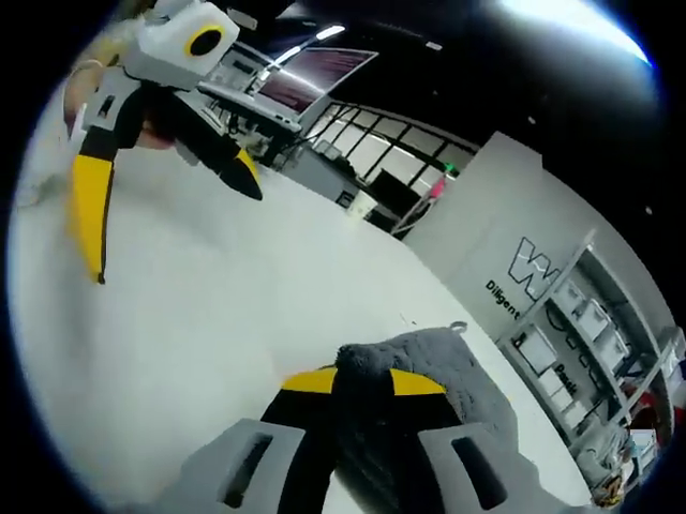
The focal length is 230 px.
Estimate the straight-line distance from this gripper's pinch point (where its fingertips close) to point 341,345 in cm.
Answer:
8.2

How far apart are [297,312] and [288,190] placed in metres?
0.380

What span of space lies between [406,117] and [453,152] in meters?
1.524

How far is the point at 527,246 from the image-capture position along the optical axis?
77.70 inches

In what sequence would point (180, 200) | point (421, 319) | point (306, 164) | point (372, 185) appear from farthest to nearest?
point (372, 185), point (306, 164), point (421, 319), point (180, 200)

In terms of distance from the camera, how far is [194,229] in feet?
0.583

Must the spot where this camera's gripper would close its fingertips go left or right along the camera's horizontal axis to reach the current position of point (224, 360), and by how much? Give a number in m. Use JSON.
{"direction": "left", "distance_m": 0.091}

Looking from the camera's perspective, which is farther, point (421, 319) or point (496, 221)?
point (496, 221)

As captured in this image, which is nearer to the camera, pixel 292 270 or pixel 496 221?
pixel 292 270

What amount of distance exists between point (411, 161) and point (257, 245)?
4.220 metres

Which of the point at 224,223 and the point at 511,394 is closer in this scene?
the point at 224,223

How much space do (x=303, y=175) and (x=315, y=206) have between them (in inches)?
86.02

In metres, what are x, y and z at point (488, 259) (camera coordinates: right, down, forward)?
(1.493, -0.080, 2.247)

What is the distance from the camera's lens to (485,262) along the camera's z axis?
7.438 feet

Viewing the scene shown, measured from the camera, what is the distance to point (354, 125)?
5.041 meters

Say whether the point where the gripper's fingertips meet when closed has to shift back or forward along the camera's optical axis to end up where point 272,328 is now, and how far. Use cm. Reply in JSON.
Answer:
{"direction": "forward", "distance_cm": 3.7}

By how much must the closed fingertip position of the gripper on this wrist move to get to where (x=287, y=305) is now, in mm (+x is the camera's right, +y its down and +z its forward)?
(-72, -20, 70)

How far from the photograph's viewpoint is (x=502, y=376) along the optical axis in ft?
1.569

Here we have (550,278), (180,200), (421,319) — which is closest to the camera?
(180,200)

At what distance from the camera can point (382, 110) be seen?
14.513 feet

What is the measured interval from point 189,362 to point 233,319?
0.169 ft

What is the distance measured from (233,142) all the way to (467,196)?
2757 millimetres

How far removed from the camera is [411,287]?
0.525 metres

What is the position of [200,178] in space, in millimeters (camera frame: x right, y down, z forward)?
(-222, -128, 253)

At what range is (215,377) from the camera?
101 mm

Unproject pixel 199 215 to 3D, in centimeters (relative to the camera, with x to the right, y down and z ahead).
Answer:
(-16.7, -5.5, 19.8)

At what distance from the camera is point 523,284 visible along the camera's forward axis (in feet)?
6.401
